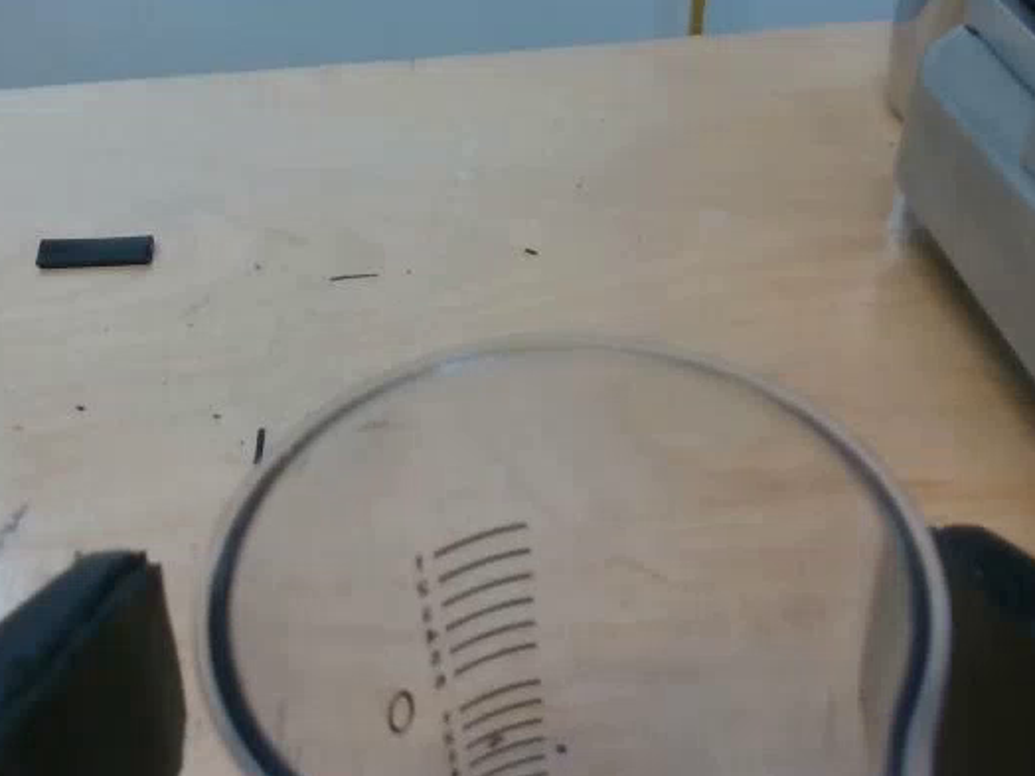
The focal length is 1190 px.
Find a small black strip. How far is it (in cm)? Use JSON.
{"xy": [93, 251], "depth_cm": 33.8}
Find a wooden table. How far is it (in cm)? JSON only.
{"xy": [439, 182], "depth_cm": 36.2}
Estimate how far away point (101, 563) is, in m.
0.113
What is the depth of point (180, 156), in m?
0.382
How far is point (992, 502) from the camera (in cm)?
24.5
